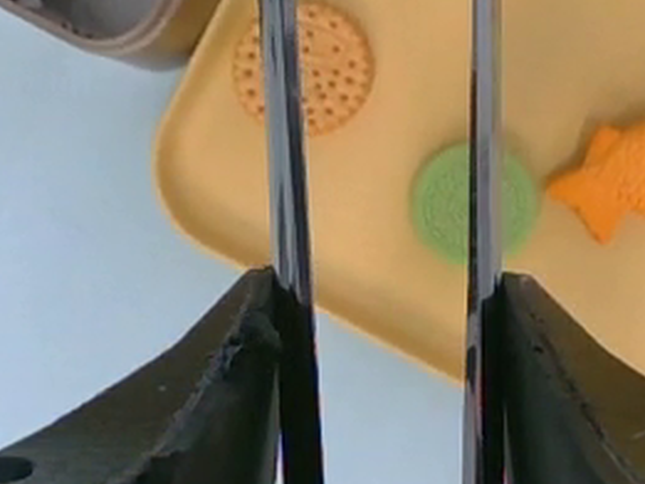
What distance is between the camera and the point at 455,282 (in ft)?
1.125

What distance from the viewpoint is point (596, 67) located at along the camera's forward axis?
0.330m

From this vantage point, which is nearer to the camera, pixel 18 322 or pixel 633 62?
pixel 633 62

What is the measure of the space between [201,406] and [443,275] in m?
0.255

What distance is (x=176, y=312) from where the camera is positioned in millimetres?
361

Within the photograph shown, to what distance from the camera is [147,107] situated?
1.170 ft

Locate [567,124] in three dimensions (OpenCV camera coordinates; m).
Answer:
(0.086, -0.041, 0.333)

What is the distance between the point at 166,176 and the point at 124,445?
26.8 centimetres

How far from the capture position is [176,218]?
0.343m

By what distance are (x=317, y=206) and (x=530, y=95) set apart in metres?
0.085

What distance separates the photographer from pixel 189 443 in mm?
84

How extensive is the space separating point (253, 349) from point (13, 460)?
0.118 ft

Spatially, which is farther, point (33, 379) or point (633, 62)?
point (33, 379)

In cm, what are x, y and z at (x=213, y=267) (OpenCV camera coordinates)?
(-3.9, 0.9, 35.8)

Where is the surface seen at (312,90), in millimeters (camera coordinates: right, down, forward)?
(-3, -53, 335)

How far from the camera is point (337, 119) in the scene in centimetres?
33.5

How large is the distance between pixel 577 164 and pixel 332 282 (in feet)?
0.316

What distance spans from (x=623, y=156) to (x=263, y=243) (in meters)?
0.130

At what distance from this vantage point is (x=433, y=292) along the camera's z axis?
344 millimetres

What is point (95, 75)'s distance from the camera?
35.8cm
